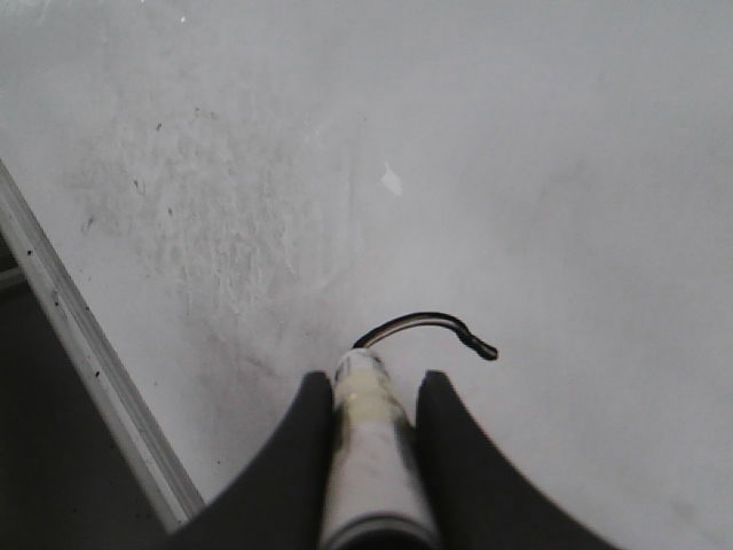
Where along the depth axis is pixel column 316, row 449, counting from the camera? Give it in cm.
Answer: It's roughly 8.3 centimetres from the lens.
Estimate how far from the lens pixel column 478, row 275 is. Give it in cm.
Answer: Pixel column 478, row 275 sits about 17.6 centimetres away.
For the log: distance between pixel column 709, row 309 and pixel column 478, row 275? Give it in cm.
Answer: The distance is about 6.2 centimetres.
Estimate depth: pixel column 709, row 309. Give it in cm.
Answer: The depth is 14.7 centimetres.
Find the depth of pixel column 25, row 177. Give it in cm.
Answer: Its depth is about 28.9 centimetres.
